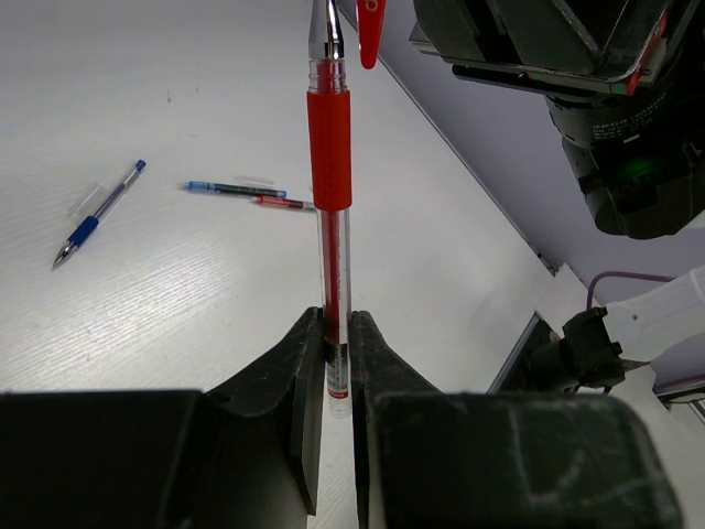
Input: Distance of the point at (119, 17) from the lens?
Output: 49.5 centimetres
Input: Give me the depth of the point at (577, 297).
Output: 77.9 centimetres
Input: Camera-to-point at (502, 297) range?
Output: 65.9 centimetres
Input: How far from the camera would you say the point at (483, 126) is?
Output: 79.5 centimetres
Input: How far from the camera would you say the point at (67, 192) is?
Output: 37.0 centimetres
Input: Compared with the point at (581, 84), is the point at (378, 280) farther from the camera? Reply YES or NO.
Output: YES
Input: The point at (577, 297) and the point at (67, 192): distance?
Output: 77.9 centimetres
